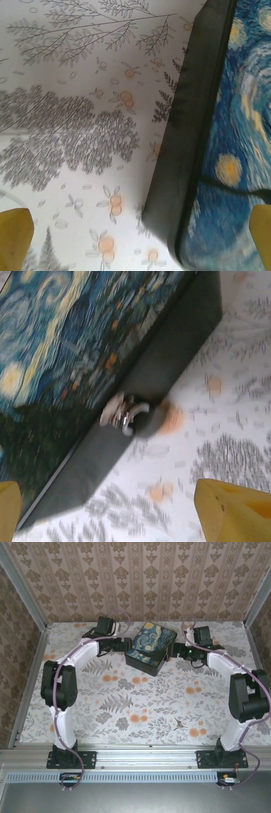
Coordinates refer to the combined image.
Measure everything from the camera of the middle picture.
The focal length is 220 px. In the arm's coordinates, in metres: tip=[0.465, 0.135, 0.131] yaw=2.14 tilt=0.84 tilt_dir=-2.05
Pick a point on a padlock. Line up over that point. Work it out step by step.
Padlock: at (134, 417)
Where the gripper would land: (172, 476)
Offset right in the picture: about -0.011 m
Offset up in the picture: about 0.044 m
Picture right, in the arm's axes = (cos(yaw), sin(yaw)) = (cos(2.14), sin(2.14)) = (-0.539, 0.842)
Picture up, in the arm's axes = (-sin(yaw), cos(yaw)) = (-0.842, -0.539)
Move = offset right * picture right + offset up * picture up = -0.011 * (-0.539, 0.842) + 0.044 * (-0.842, -0.539) = (-0.031, -0.033) m
Target = tip + move = (0.465, 0.135) + (-0.031, -0.033) = (0.434, 0.102) m
Distance to move = sqrt((-0.031)^2 + (-0.033)^2) = 0.045 m
Lined up before moving (within 0.02 m)? 0.045 >= 0.02, so no
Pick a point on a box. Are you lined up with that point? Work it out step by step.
Box: at (64, 356)
Where the gripper would land: (172, 476)
Offset right in the picture: about -0.047 m
Offset up in the picture: about 0.087 m
Picture right, in the arm's axes = (cos(yaw), sin(yaw)) = (cos(2.14), sin(2.14)) = (-0.539, 0.842)
Picture up, in the arm's axes = (-sin(yaw), cos(yaw)) = (-0.842, -0.539)
Move = offset right * picture right + offset up * picture up = -0.047 * (-0.539, 0.842) + 0.087 * (-0.842, -0.539) = (-0.048, -0.086) m
Target = tip + move = (0.465, 0.135) + (-0.048, -0.086) = (0.417, 0.049) m
Distance to move = sqrt((-0.048)^2 + (-0.086)^2) = 0.098 m
Lined up (within 0.02 m)? 0.098 >= 0.02, so no
